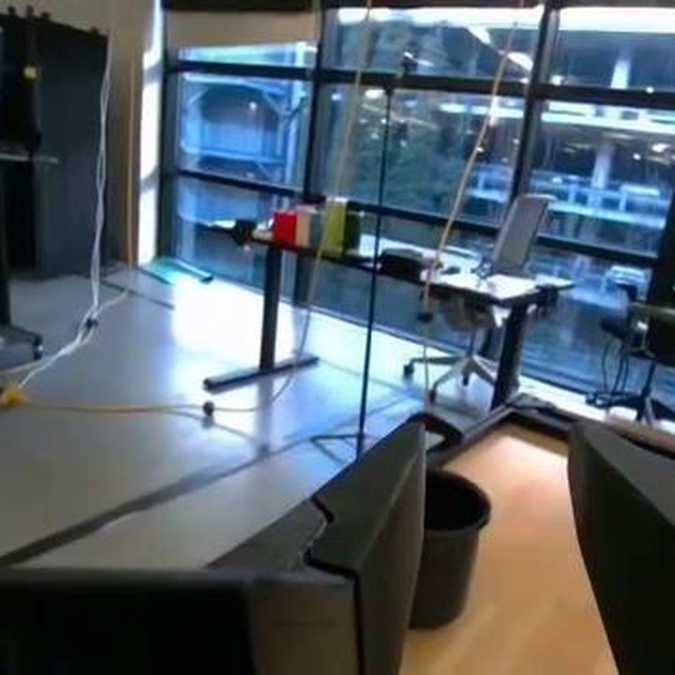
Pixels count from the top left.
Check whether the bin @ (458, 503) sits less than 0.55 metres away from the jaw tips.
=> Yes.
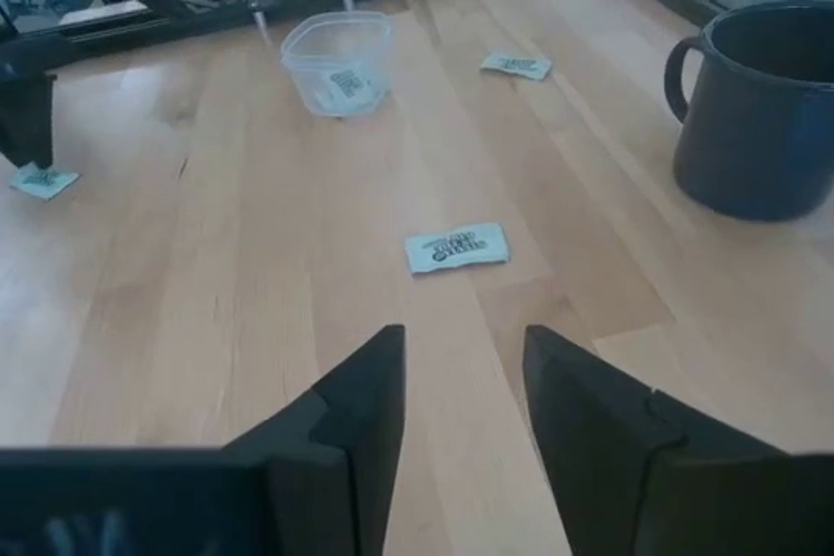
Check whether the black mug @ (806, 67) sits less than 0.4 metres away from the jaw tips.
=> Yes.
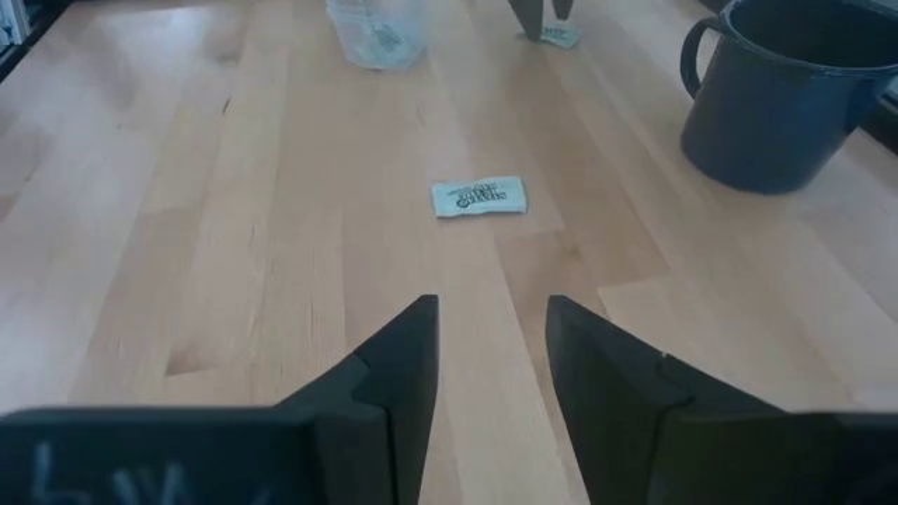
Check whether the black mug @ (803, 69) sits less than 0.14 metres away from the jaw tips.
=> No.
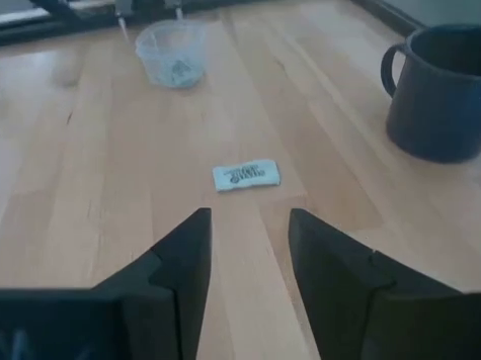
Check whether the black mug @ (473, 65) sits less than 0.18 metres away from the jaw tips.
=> No.
